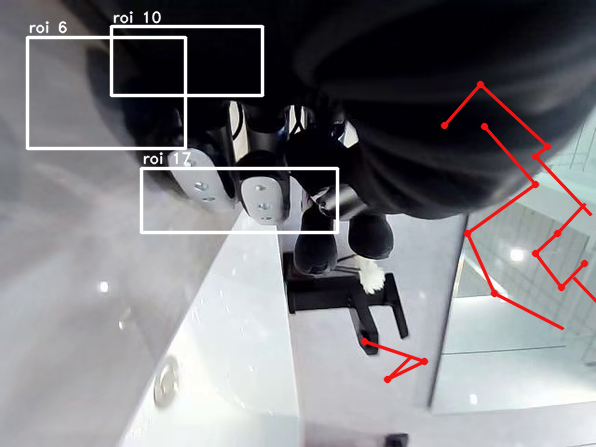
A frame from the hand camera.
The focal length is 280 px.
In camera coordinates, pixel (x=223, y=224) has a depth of 18 cm.
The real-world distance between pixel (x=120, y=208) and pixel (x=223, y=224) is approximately 10 cm.
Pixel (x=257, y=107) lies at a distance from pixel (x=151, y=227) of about 6 cm.
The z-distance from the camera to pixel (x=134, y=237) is 9 cm.
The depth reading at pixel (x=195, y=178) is 9 cm.
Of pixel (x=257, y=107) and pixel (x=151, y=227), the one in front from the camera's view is pixel (x=257, y=107).
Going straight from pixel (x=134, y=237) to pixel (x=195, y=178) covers 3 cm.
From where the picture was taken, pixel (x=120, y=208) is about 8 cm away.
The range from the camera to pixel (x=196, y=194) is 10 cm.
